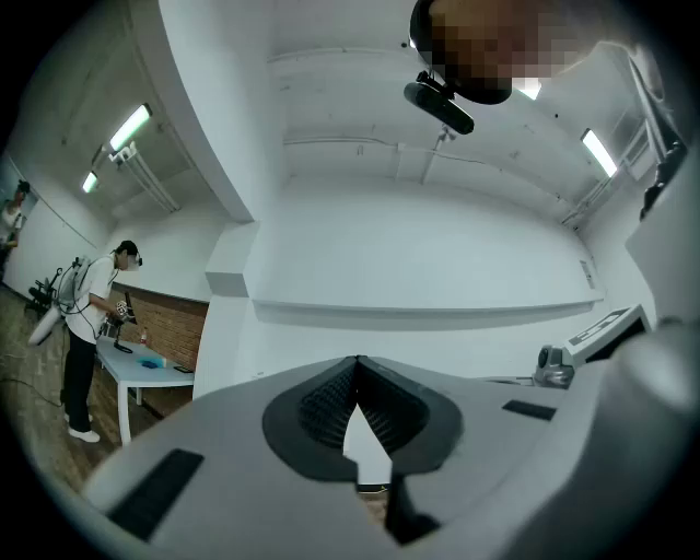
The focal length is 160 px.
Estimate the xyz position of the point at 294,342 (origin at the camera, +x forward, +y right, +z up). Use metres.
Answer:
(1.153, -0.428, -0.485)

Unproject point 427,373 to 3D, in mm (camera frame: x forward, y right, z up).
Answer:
(78, 41, -52)

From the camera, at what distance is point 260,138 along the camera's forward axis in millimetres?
1044

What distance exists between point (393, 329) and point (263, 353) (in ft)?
3.309

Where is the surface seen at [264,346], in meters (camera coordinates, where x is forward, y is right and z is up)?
(1.139, -0.679, -0.527)

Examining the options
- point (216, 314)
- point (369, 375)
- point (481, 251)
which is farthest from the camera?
point (481, 251)

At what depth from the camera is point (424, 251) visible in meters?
1.304

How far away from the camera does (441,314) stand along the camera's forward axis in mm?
1201

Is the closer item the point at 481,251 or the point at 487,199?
the point at 481,251

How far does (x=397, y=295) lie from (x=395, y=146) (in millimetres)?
1511

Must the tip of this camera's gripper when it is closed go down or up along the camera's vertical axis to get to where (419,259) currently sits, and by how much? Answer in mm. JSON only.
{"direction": "up", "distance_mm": 202}

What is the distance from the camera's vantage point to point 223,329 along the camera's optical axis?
0.999 m

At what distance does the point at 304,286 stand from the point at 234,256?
1.936ft

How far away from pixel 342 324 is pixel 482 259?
4.479 ft

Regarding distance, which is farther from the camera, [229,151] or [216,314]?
[216,314]

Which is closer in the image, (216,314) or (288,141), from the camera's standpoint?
(216,314)

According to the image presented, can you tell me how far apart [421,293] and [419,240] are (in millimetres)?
493

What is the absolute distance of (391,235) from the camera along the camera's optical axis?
53.83 inches

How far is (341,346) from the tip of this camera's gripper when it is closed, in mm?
1127

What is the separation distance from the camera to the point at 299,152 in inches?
59.52

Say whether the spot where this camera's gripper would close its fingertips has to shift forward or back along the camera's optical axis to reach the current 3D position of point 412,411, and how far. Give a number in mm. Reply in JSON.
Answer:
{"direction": "back", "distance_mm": 52}

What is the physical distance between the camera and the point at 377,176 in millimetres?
1753

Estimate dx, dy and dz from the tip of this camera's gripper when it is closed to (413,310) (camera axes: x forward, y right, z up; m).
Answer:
(1.026, 0.438, -0.176)

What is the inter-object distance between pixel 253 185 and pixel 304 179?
765mm

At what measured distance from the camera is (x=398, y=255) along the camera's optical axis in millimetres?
1284

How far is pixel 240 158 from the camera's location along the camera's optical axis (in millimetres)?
897

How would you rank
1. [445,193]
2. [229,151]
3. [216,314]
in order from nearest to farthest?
[229,151] → [216,314] → [445,193]
